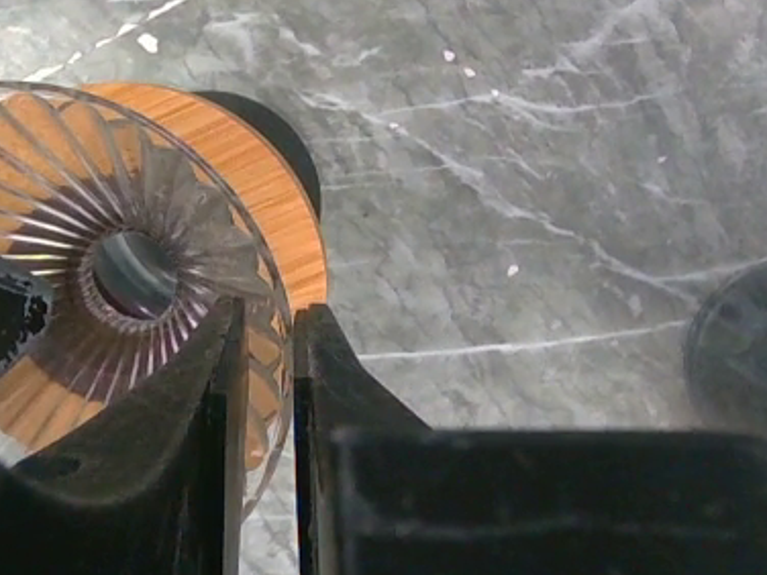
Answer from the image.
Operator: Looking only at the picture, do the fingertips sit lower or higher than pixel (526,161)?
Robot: Lower
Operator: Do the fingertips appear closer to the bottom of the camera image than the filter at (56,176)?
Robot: Yes
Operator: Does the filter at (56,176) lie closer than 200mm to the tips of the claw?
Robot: Yes
